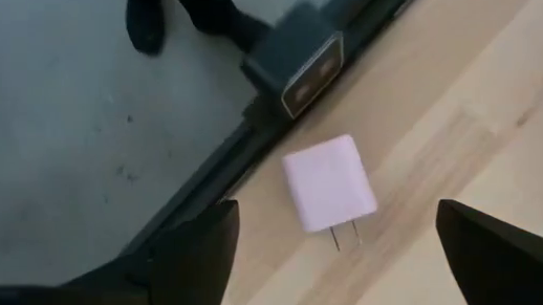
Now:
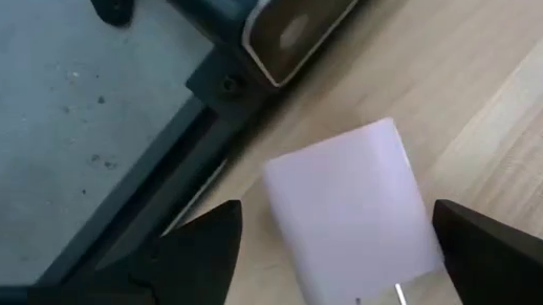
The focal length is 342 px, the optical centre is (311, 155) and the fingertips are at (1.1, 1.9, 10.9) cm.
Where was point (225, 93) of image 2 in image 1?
[265, 121]
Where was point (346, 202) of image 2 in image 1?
[327, 178]
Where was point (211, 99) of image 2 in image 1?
[256, 123]
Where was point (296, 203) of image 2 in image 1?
[300, 177]
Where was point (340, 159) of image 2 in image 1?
[323, 157]
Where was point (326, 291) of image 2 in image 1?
[312, 222]
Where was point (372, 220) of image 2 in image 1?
[340, 187]
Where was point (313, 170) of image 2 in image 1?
[310, 160]
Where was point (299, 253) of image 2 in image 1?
[301, 202]
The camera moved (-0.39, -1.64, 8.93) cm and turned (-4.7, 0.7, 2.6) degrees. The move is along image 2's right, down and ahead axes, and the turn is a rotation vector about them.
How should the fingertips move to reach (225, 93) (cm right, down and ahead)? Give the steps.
In image 1: (265, 121)
Lens distortion: small
Corrected for the turn = (265, 121) rotated by (4.7, -0.7, -2.6) degrees = (258, 95)
Disparity in x = 258 - 225 = 33 px
Pixels from centre = 258 - 311 = -53 px
Depth = (focal length * move right - pixels from centre * move ahead) / disparity = (342 * (-0.39) - (-53) * 8.93) / 33 = (-133.38 - (-473.29)) / 33 = 339.91 / 33 = 10.3 cm
Right of the camera = (x - centre x) * depth / focal length = (225 - 311) * 10.3 / 342 = -2.6 cm
Down from the camera = (y - centre y) * depth / focal length = (93 - 155) * 10.3 / 342 = -1.9 cm
Offset = (right, down, depth) - fingertips = (-2.6, -1.9, 10.3) - (1.1, 1.9, 10.9) = (-3.7, -3.8, -0.6) cm
Would the fingertips close on that exact spot? no
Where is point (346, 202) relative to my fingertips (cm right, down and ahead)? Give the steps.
In image 1: (327, 178)
Lens distortion: small
Corrected for the turn = (327, 178) rotated by (4.7, -0.7, -2.6) degrees = (323, 149)
Disparity in y = 149 - 202 = -53 px
Pixels from centre = 149 - 155 = -6 px
Depth = (focal length * move down - pixels from centre * move ahead) / disparity = (342 * (-1.64) - (-6) * 8.93) / (-53) = (-560.88 - (-53.58)) / (-53) = -507.3 / (-53) = 9.6 cm
Right of the camera = (x - centre x) * depth / focal length = (346 - 311) * 9.6 / 342 = 1.0 cm
Down from the camera = (y - centre y) * depth / focal length = (202 - 155) * 9.6 / 342 = 1.3 cm
Offset = (right, down, depth) - fingertips = (1.0, 1.3, 9.6) - (1.1, 1.9, 10.9) = (-0.1, -0.6, -1.3) cm
Would the fingertips close on that exact spot? yes
